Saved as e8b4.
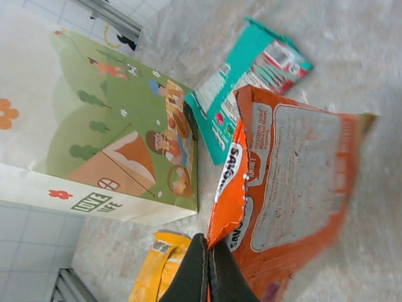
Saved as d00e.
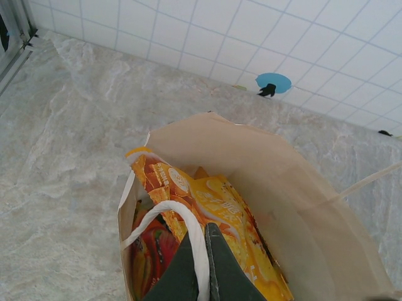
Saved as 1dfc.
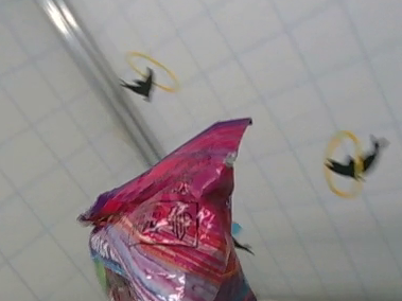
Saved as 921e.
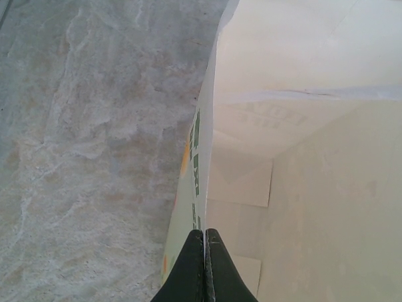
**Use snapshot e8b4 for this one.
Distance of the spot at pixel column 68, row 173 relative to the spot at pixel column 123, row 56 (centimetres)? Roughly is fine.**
19

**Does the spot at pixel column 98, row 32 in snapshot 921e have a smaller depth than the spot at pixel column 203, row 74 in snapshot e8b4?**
yes

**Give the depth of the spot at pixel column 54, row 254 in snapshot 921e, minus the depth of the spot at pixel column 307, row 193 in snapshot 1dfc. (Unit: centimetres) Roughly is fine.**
-38

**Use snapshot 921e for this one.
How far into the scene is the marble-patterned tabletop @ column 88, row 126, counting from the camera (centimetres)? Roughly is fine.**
33

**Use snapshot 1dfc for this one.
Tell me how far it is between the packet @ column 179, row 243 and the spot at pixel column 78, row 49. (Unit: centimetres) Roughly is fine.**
71

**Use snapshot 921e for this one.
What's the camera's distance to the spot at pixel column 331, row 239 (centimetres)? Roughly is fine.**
20

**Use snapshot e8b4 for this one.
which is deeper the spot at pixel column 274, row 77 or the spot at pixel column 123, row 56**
spot at pixel column 123, row 56

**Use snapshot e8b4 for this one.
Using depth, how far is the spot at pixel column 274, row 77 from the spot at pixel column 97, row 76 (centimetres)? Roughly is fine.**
20

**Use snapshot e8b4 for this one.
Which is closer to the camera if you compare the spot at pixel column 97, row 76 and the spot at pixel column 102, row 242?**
spot at pixel column 97, row 76

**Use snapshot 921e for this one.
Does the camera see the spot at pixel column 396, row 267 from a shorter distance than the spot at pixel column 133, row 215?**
yes

